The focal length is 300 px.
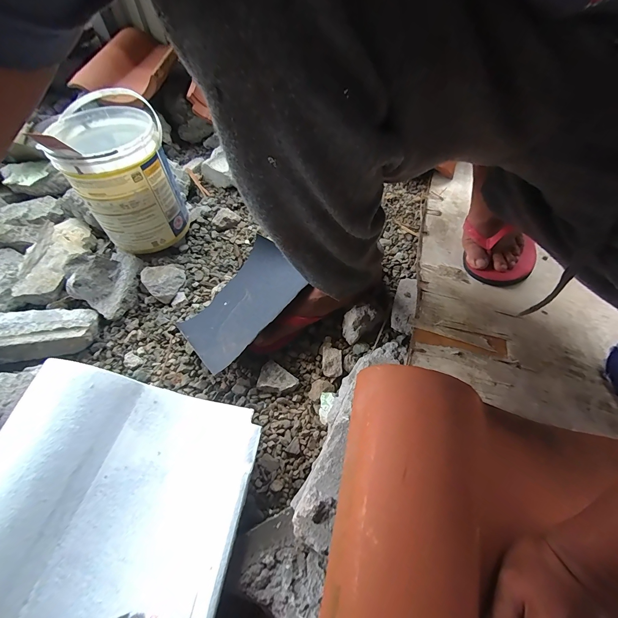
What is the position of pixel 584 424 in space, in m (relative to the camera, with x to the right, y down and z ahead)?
(0.329, 0.138, 0.363)

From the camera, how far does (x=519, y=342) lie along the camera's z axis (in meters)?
0.411

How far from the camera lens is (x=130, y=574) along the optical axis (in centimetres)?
33.0

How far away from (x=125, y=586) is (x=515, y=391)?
487 millimetres

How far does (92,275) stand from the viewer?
0.543 meters

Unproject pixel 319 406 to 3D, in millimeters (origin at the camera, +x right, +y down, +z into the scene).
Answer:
(16, 147, 459)

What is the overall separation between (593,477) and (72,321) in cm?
71.3

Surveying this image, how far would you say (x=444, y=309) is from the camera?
1.429ft

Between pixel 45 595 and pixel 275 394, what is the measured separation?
31.7 centimetres

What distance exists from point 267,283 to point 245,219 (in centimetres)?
26.0

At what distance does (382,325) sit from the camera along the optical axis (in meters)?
0.501

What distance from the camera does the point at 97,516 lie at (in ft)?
1.142

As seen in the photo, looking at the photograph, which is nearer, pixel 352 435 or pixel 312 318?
pixel 352 435

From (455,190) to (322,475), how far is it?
640 millimetres

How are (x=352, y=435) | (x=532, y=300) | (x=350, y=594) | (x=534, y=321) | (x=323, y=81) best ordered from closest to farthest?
(x=323, y=81), (x=350, y=594), (x=352, y=435), (x=534, y=321), (x=532, y=300)

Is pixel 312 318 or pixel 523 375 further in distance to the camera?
pixel 312 318

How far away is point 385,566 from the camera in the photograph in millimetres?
225

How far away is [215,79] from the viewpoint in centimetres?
16.3

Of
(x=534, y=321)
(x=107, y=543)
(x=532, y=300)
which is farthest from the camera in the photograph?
(x=532, y=300)

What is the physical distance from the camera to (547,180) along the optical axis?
32.7cm

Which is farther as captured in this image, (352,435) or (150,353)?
(150,353)

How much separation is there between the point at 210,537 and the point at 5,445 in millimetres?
251

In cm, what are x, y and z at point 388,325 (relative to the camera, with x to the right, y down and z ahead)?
(13.3, 2.7, 50.7)
